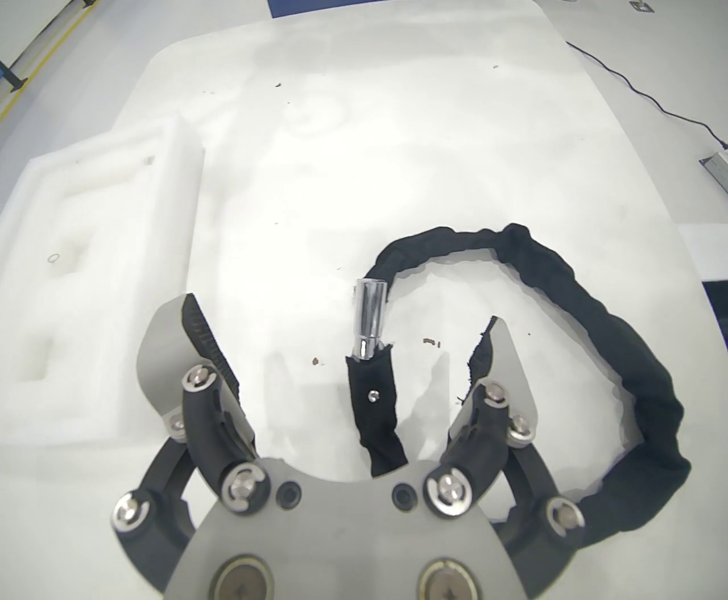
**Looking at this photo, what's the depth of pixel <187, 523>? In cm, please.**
It's roughly 7 cm from the lens.

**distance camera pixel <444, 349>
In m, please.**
It's about 0.19 m away.

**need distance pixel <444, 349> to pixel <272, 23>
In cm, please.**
Somewhere around 54 cm.

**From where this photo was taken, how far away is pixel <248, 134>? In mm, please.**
Depth: 296 mm.

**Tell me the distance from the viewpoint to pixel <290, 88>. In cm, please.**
Estimated at 32 cm.

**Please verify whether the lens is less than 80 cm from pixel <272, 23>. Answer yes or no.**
Yes.

